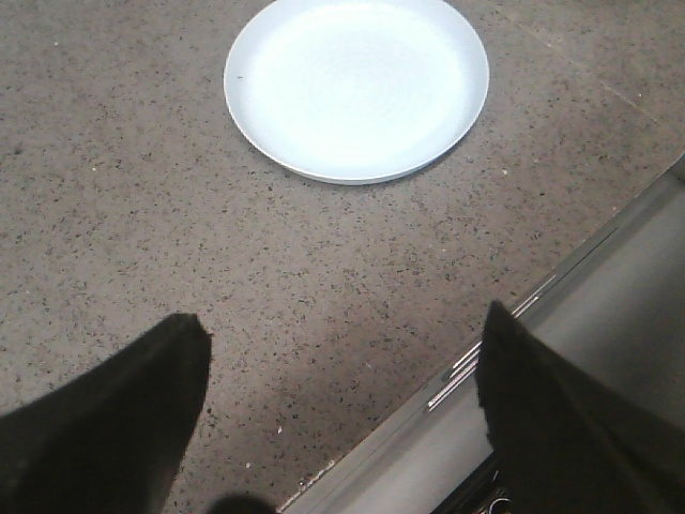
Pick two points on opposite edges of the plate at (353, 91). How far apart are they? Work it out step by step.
True span ≈ 17.8 cm
Edges: (225, 92), (486, 92)
Span in pixels = 486 - 225 = 261 px
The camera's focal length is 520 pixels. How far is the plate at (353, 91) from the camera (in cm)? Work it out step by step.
Distance = focal length * true span / span in pixels = 520 * 17.8 / 261 = 35.5 cm
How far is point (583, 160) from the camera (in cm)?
34.9
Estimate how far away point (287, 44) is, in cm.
39.9
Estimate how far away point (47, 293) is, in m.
0.320
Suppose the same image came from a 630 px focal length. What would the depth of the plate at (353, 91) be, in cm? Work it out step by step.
Distance = focal length * true span / span in pixels = 630 * 17.8 / 261 = 43.0 cm
